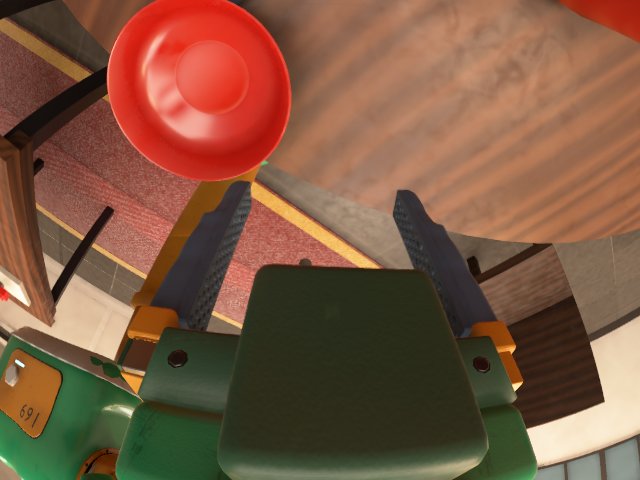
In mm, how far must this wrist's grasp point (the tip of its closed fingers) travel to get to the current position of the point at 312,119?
139

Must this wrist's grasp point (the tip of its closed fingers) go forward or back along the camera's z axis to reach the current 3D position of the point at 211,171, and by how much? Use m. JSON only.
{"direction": "forward", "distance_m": 0.103}

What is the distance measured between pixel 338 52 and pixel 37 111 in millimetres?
648

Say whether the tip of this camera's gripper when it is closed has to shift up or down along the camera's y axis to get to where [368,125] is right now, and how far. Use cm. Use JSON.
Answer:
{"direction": "up", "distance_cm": 8.5}

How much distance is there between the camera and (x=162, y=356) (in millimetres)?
56

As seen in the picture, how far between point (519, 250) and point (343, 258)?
101.5 cm

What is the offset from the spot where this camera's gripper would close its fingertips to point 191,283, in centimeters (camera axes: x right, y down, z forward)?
(-4.3, 3.8, -7.7)

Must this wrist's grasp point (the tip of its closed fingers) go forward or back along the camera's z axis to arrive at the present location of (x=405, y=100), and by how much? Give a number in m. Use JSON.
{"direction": "forward", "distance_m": 0.080}

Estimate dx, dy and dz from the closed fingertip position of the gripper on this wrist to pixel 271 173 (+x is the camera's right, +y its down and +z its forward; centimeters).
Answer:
(-21.1, -26.4, 110.4)

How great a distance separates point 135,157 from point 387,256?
1387 millimetres

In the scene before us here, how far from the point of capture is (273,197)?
1338mm

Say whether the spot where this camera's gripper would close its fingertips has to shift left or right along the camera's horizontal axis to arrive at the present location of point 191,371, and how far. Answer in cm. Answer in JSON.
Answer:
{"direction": "left", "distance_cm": 2.8}

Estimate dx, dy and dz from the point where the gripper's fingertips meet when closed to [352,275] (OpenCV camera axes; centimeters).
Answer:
(0.3, 2.9, -11.8)

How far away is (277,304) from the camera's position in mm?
43

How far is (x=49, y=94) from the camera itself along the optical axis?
3.090 feet

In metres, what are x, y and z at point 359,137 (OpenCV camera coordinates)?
(0.038, -0.100, 0.281)

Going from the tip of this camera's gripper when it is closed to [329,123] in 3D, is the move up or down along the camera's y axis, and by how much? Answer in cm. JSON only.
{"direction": "up", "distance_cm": 8.8}

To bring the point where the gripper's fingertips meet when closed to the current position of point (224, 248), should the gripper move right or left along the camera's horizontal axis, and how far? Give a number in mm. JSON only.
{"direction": "left", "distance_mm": 40}

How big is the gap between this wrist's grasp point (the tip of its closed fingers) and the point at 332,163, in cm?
15.1

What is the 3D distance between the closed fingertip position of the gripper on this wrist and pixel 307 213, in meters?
1.261
